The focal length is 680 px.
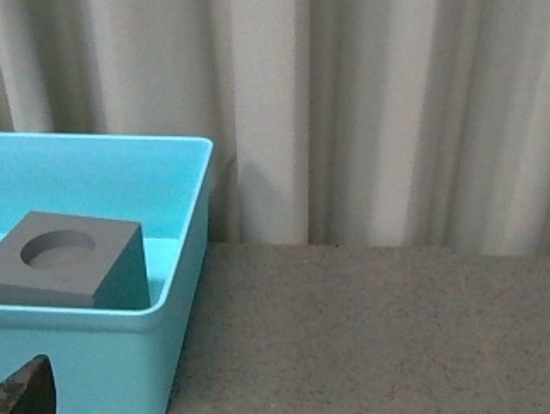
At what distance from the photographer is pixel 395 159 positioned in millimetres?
596

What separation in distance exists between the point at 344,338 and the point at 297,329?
1.45 inches

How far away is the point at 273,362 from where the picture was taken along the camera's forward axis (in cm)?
48.7

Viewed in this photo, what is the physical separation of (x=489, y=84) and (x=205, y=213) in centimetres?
27.1

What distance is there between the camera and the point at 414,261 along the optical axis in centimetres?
60.4

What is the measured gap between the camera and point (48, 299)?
16.74 inches

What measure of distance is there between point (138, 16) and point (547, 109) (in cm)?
34.5

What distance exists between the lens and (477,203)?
65.0 cm

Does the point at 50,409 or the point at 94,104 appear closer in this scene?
the point at 50,409

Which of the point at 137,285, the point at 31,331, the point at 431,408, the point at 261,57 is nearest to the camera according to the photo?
the point at 31,331

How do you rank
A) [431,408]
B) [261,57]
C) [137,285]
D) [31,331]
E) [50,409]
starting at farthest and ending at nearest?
1. [261,57]
2. [137,285]
3. [431,408]
4. [31,331]
5. [50,409]

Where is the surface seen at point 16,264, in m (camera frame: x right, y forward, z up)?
(-0.172, 0.447, -0.039)

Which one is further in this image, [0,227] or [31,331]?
[0,227]

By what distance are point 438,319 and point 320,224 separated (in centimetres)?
16.2

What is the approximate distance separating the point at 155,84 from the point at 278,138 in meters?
0.11

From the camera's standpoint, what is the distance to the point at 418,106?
56.5 centimetres

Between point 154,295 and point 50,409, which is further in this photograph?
point 154,295

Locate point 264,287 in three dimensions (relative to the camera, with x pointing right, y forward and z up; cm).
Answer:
(-0.9, 56.6, -6.7)

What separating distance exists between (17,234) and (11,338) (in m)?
0.11

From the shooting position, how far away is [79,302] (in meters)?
0.42

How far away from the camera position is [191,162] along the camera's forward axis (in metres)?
0.59

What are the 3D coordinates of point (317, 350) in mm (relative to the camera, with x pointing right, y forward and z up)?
(31, 498, -106)

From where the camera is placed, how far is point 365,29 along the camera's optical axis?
560mm
